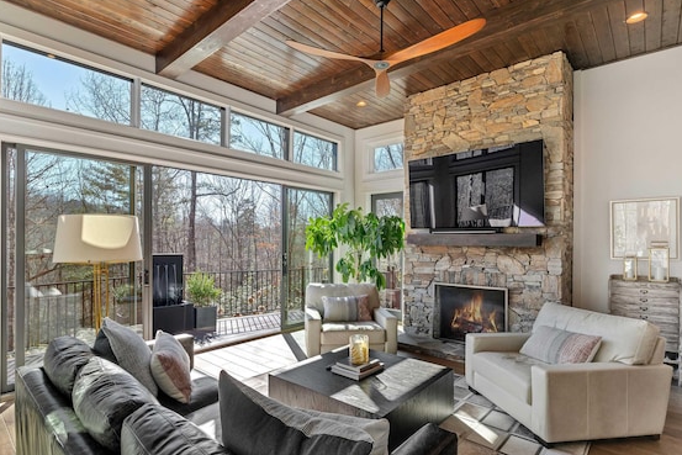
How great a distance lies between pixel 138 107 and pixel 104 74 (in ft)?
1.38

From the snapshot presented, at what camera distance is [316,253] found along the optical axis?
18.9 ft

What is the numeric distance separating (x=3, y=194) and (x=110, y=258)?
157 centimetres

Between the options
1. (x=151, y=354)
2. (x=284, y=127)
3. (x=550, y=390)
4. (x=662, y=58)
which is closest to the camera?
(x=151, y=354)

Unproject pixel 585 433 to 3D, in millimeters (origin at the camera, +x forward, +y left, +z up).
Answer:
(2635, -1615, -1368)

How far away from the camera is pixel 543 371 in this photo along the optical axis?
2.61 meters

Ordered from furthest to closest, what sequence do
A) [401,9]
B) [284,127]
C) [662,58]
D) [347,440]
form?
[284,127]
[662,58]
[401,9]
[347,440]

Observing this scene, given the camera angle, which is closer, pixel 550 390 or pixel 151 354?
pixel 151 354

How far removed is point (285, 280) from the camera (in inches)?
224

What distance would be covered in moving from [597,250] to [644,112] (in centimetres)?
153

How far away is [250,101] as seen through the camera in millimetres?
5039

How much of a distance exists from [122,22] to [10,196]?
5.97 ft

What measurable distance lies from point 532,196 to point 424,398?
2.67m

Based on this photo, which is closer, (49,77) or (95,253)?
(95,253)

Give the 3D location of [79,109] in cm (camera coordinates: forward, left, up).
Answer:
(348, 249, 112)

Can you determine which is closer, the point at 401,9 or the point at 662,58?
the point at 401,9

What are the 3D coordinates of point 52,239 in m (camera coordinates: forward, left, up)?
(3.33, 2.63, -0.11)

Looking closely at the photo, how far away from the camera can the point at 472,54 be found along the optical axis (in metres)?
4.19

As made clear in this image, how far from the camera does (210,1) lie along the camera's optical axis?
3064 millimetres

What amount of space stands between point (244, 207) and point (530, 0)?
4151 mm

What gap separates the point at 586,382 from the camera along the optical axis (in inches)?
104

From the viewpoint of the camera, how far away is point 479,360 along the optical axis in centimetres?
334

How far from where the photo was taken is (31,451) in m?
1.65
